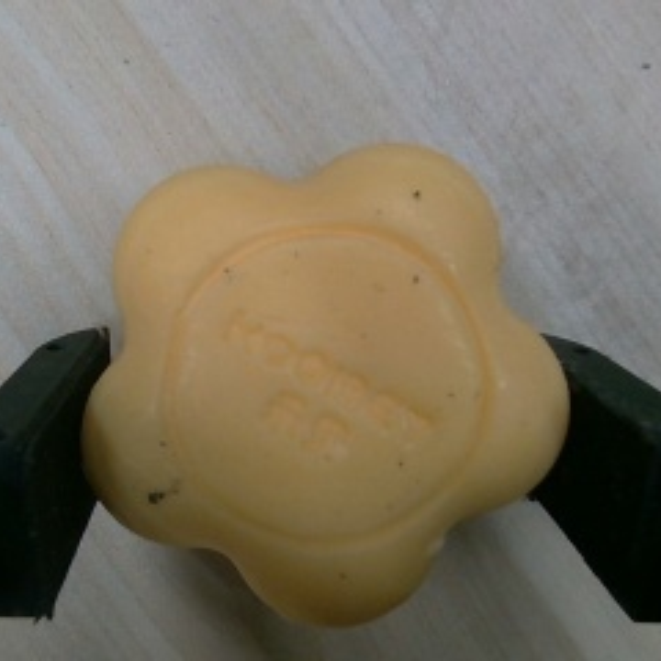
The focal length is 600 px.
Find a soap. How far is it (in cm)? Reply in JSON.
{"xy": [326, 408], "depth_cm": 6.3}
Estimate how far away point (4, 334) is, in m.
0.109
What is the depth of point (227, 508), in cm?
6.5
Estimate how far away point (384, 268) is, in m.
0.063
